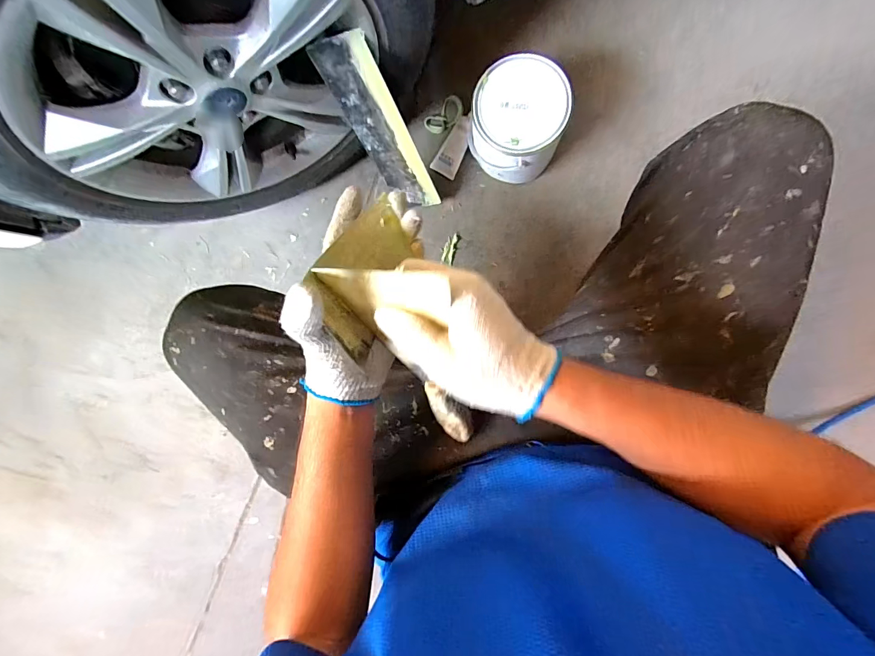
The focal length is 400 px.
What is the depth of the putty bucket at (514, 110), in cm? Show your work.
Edge pixels: (520, 52), (520, 184)
True size ≈ 22.7 cm
Apparent size = 184 − 52 = 132 px
Depth = focal length × true size / apparent size = 400 × 22.7 / 132 = 68.8 cm
